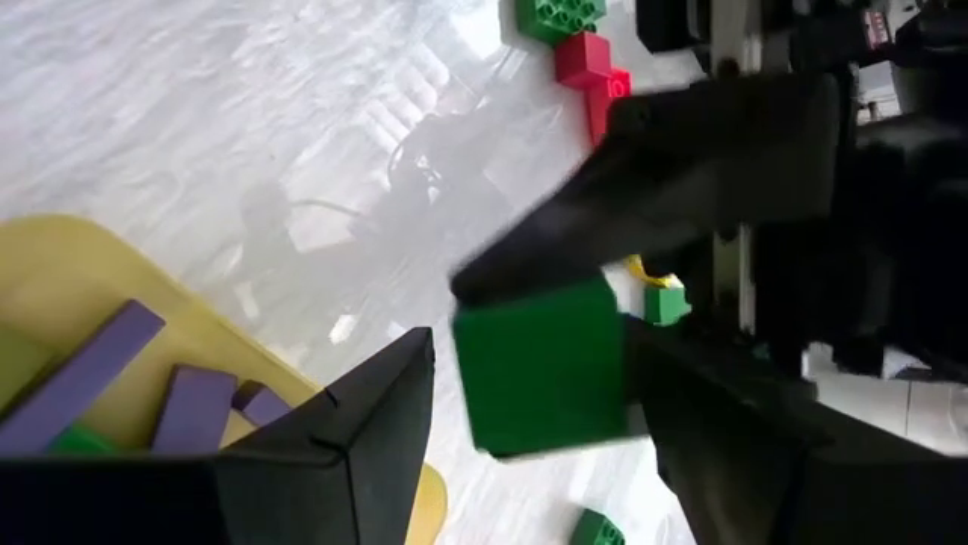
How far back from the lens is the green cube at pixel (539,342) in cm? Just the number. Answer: 10.0
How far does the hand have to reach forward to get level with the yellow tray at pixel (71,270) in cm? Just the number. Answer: 8.4
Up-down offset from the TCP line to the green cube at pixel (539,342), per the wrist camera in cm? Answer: up 0.8
